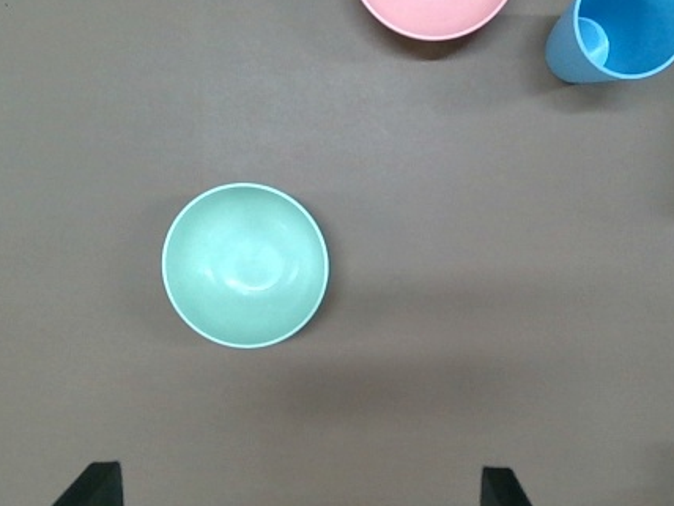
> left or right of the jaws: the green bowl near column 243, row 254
The green bowl? left.
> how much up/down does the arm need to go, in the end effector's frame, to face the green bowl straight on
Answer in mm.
A correction of 19 mm up.
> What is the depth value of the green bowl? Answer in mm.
The depth is 538 mm.
